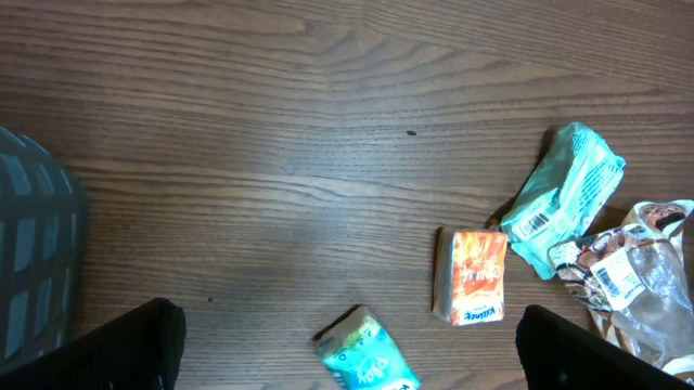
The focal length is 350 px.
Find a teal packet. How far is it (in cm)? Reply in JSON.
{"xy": [575, 179], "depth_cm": 29.3}
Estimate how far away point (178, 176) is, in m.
0.252
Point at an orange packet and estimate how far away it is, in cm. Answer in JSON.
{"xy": [468, 276], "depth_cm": 27.8}
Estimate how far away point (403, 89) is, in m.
0.292
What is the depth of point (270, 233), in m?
0.268
